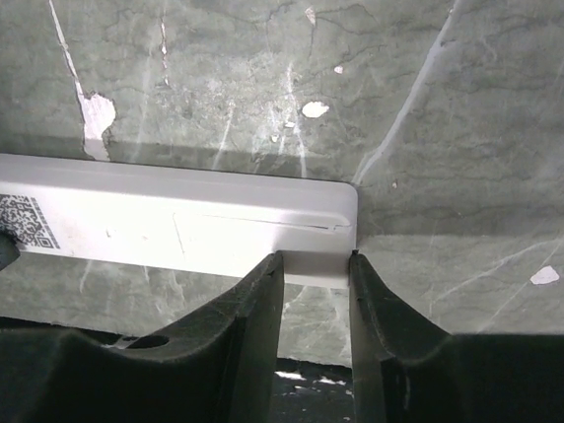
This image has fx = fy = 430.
Can you tell me the distance from the gripper's fingers to the QR label? 11.5 centimeters
